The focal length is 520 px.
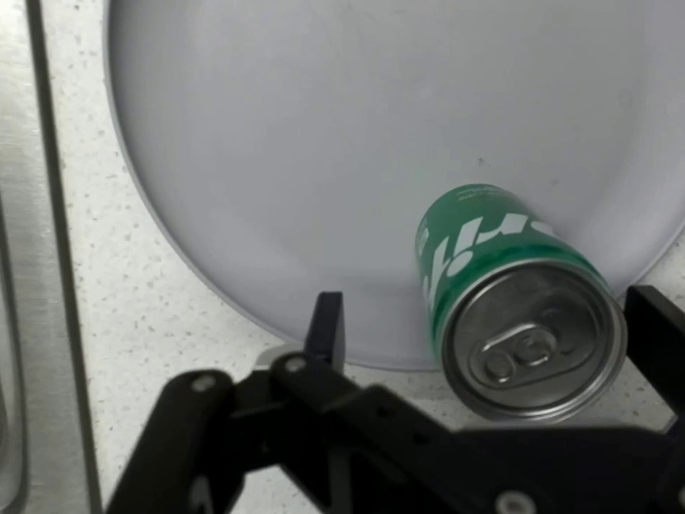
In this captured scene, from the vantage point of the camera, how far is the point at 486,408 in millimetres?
162

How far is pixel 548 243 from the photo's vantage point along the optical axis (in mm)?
156

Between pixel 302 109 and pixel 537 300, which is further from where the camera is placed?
pixel 302 109

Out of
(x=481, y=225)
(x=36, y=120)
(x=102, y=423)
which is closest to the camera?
(x=481, y=225)

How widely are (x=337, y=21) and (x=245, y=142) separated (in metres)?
0.07

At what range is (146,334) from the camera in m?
0.28

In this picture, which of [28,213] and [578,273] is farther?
[28,213]

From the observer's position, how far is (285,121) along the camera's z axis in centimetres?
23.9

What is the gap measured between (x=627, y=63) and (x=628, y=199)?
0.06 metres

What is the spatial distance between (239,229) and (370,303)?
0.07 meters

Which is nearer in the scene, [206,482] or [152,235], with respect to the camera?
[206,482]

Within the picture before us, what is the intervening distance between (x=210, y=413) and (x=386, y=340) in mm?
161

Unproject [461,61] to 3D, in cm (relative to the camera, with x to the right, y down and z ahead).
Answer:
(5.2, -8.6, 22.7)

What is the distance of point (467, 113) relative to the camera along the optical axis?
232 millimetres

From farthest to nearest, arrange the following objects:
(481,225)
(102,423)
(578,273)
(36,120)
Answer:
(102,423) > (36,120) > (481,225) > (578,273)

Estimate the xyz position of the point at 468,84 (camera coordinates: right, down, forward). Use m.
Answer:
(0.056, -0.077, 0.229)

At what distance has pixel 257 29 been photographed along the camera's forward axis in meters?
0.23

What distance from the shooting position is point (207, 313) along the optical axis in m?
0.27

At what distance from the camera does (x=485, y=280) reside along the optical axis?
15.2cm

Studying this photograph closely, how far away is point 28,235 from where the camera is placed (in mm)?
263

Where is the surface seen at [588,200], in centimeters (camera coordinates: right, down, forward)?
(11.5, -2.6, 23.6)

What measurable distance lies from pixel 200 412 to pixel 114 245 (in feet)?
0.61

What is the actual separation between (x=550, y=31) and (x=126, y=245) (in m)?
0.22
